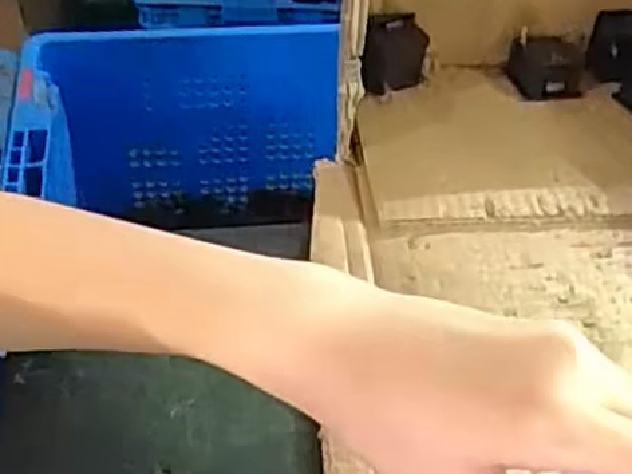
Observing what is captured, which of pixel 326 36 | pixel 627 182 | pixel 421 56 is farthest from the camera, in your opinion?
pixel 326 36

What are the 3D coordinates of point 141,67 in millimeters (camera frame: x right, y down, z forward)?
(-173, -168, 866)

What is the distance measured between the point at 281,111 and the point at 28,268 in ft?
1.965

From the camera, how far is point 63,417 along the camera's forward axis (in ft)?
1.200

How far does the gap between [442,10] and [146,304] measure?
343 mm

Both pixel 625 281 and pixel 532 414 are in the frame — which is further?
pixel 625 281

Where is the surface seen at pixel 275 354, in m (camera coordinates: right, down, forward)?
(-0.012, 0.036, 0.264)

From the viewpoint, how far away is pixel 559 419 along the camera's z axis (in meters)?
0.218

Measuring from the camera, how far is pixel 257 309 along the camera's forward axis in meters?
0.271

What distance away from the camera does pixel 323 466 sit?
0.352m

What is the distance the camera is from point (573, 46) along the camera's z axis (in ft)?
1.868

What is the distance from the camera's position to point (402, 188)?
46.4 centimetres

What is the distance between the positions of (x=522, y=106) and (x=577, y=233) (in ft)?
0.381

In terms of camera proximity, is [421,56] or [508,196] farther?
[421,56]

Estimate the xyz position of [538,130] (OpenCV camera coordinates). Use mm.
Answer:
(133, -63, 511)

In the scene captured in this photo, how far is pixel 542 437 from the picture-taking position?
0.723 ft

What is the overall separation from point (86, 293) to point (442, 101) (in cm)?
31.2

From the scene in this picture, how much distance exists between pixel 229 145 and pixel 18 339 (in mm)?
587

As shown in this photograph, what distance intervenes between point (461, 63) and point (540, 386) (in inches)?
15.61

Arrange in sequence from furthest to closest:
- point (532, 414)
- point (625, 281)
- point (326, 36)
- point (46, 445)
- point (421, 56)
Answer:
point (326, 36), point (421, 56), point (625, 281), point (46, 445), point (532, 414)

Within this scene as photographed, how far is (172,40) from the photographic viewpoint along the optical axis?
0.847 metres

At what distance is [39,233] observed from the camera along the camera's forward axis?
324 millimetres

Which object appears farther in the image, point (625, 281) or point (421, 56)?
point (421, 56)
